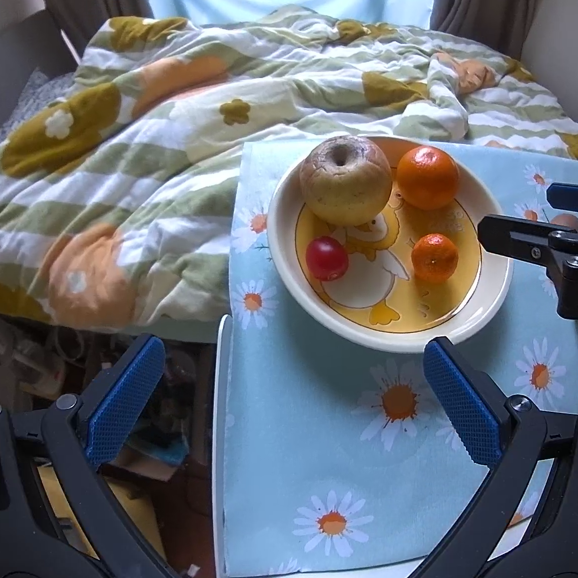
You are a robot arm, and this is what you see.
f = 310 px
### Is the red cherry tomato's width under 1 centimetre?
No

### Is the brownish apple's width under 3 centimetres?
No

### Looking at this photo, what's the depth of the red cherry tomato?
About 21.4 centimetres

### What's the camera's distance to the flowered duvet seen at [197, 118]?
About 58.1 centimetres

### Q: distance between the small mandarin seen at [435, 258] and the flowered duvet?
About 55.8 centimetres

